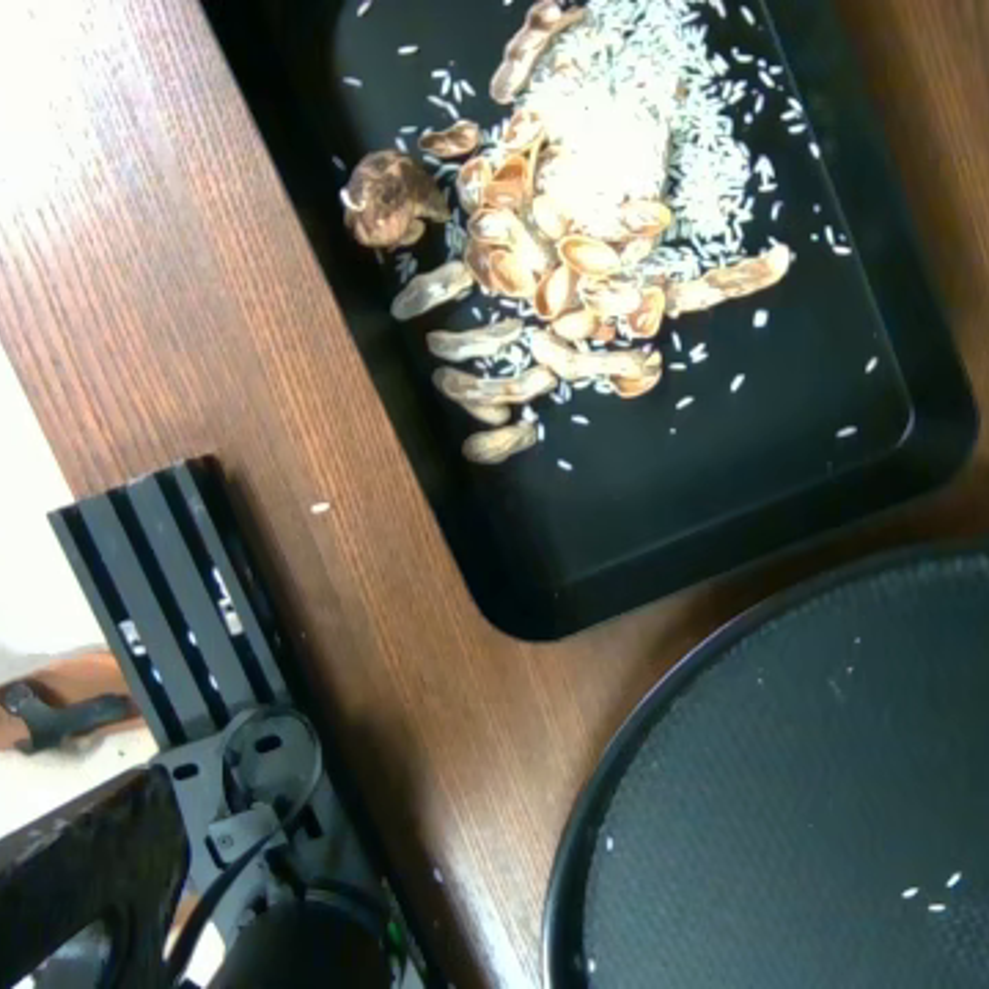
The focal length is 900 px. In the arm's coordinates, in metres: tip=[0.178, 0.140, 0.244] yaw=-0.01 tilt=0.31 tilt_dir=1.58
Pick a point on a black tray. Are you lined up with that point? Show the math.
Black tray: at (679, 504)
Where the gripper would land: (624, 484)
Gap right in the picture ≈ 0.021 m
Gap up in the picture ≈ -0.007 m
Picture right, in the arm's axes = (cos(yaw), sin(yaw)) = (cos(-0.01), sin(-0.01)) = (1.000, -0.010)
Picture up, in the arm's axes = (-sin(yaw), cos(yaw)) = (0.010, 1.000)
Move = gap right * picture right + gap up * picture up = 0.021 * (1.000, -0.010) + (-0.007) * (0.010, 1.000) = (0.021, -0.007) m
New position = tip + move = (0.178, 0.140) + (0.021, -0.007) = (0.199, 0.133) m
Distance to move = sqrt(0.021^2 + (-0.007)^2) = 0.022 m
Lined up (within 0.02 m)? 0.022 >= 0.02, so no
